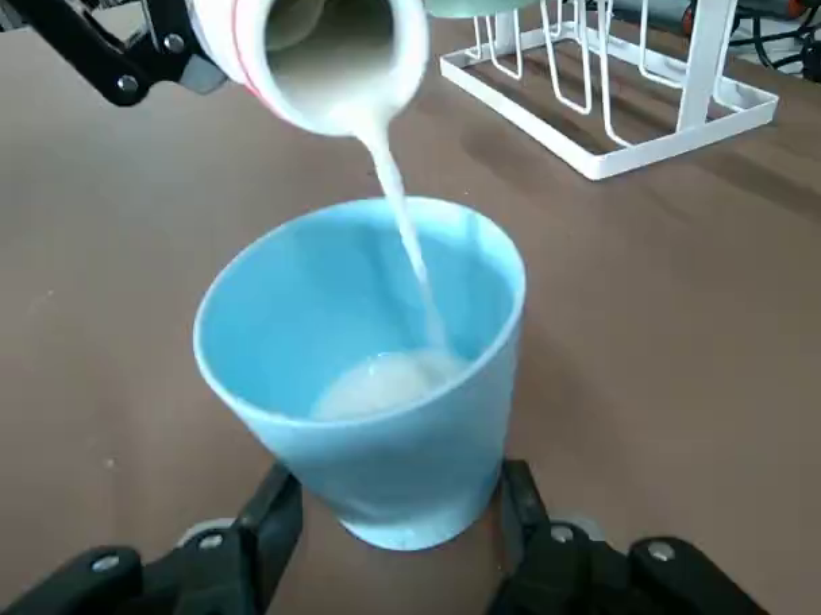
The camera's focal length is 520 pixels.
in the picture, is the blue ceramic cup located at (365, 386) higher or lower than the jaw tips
Higher
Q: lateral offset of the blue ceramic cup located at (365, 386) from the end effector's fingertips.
Left: 0.014 metres
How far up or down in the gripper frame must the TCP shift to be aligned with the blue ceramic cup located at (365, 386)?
Up: 0.022 metres
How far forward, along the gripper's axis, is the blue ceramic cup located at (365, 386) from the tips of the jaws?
0.018 metres
